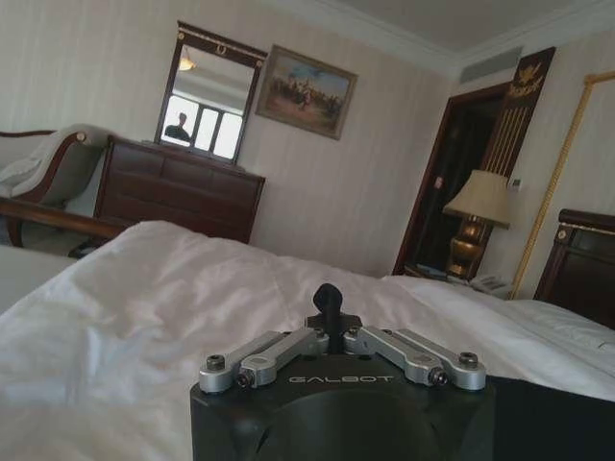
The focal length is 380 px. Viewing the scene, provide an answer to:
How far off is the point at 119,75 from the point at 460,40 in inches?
114.42

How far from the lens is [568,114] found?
2313mm

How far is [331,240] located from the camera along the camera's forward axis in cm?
373.1

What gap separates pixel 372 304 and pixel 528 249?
1.639 meters

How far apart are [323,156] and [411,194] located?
99.8cm

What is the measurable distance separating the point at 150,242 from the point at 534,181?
236.7 centimetres

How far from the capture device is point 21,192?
239.4 cm

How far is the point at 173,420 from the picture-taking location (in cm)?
47.0

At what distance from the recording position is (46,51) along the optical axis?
289.2 centimetres

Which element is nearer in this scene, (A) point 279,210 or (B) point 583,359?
(B) point 583,359

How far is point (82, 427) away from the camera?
422 millimetres

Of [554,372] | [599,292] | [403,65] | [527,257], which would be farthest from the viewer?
[403,65]

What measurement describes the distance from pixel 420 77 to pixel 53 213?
3.315 metres

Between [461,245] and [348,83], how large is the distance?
1.846 metres

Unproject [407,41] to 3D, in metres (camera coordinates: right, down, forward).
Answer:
(0.915, -1.807, 3.504)

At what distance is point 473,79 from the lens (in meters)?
3.367

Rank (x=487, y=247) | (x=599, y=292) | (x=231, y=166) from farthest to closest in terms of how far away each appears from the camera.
(x=231, y=166) → (x=487, y=247) → (x=599, y=292)

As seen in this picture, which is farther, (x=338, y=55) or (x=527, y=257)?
(x=338, y=55)

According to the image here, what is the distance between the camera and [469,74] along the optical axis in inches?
135.80

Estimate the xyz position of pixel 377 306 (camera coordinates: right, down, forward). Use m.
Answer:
(0.214, 0.225, 1.198)

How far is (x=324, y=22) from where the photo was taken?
3.307m

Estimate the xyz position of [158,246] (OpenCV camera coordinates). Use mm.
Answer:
(-455, 32, 1134)

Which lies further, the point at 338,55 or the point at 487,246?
the point at 338,55
